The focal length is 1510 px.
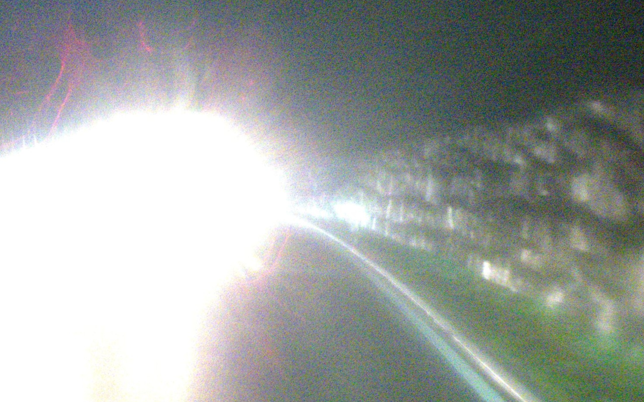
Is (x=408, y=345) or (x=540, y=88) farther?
(x=540, y=88)

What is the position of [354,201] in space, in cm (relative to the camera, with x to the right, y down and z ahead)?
(89, 0, 4189)

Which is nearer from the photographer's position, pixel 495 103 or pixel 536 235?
pixel 536 235

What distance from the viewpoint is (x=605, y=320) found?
13.0 meters

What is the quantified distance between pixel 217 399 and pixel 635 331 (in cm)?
340

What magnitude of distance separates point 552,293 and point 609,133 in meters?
2.08

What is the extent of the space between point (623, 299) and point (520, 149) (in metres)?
7.87

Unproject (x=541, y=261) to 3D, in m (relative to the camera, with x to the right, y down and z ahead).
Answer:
(2.43, 0.67, 16.66)

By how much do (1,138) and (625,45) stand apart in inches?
741

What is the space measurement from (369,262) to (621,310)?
17.4 m

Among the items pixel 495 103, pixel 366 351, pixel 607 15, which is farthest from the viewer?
pixel 495 103

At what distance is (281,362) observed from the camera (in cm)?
1266

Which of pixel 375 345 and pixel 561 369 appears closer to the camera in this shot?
pixel 561 369

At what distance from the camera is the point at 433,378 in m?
11.9

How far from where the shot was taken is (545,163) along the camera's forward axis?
18.1 metres

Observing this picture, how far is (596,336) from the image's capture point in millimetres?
12743

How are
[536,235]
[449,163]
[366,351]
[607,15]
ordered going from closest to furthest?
[366,351] < [536,235] < [449,163] < [607,15]

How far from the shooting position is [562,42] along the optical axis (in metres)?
37.5

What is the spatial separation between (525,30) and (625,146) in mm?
33535

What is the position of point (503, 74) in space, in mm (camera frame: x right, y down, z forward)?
(5632, -3897, 46834)

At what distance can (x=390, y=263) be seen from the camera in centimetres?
2748

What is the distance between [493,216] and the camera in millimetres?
21000

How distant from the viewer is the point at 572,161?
15939mm
